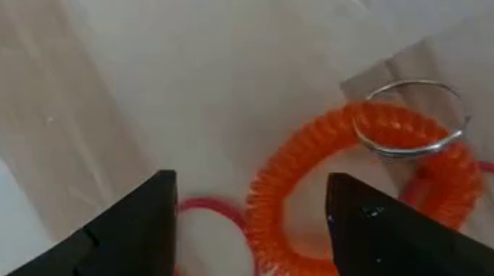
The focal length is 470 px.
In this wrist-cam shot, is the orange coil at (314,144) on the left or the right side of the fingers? Pretty sure it's right.
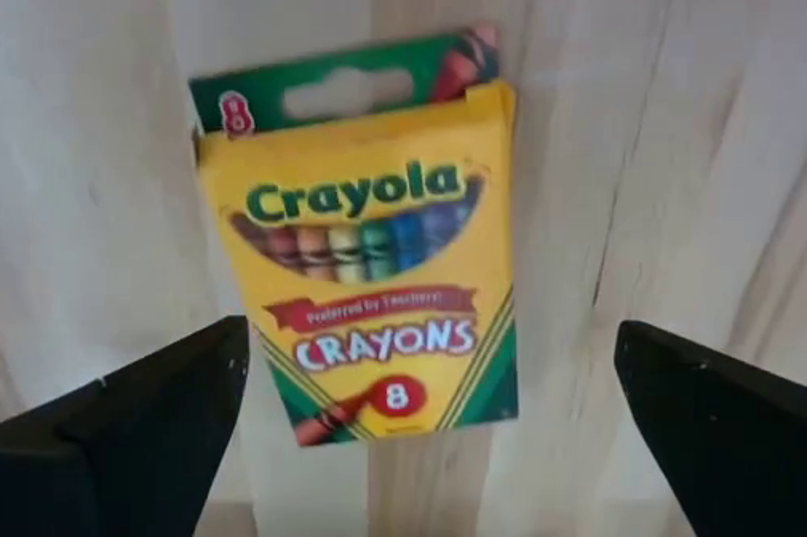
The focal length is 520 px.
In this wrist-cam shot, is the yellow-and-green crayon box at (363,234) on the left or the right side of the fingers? Pretty sure it's left.
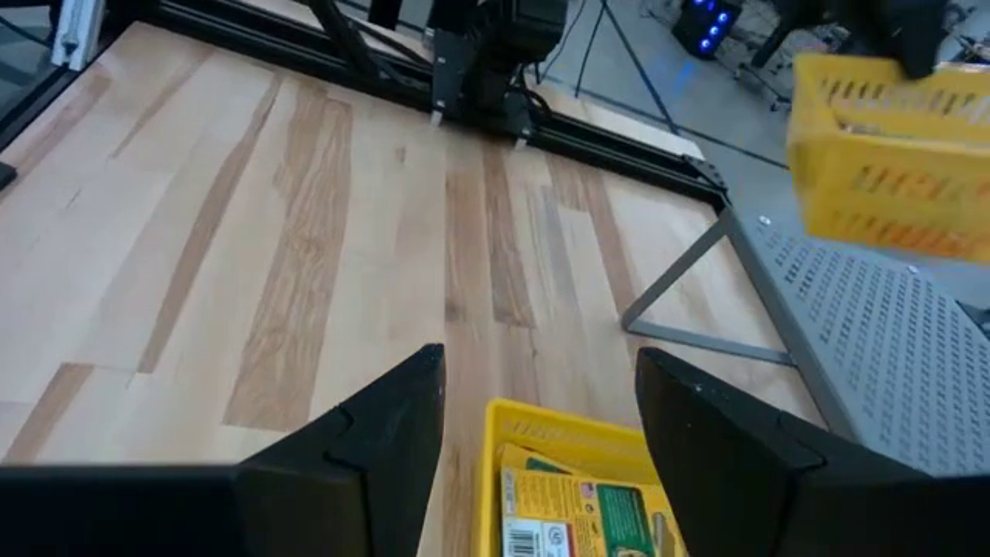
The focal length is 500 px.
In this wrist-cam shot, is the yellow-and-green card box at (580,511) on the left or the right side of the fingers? Pretty sure it's right.
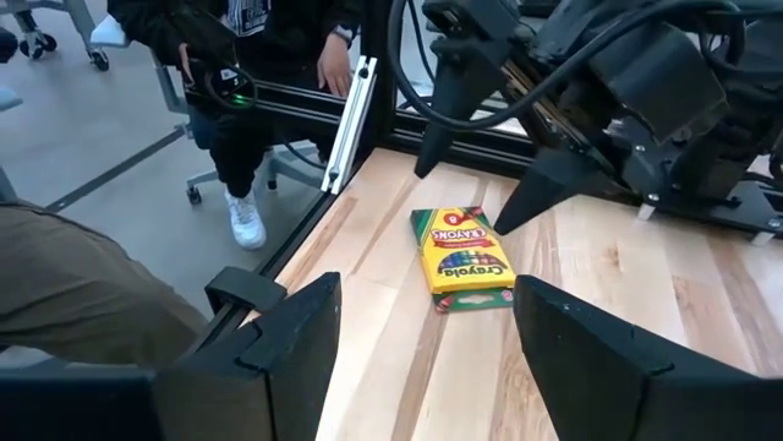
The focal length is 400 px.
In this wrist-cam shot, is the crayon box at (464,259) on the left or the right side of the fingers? Pretty sure it's right.
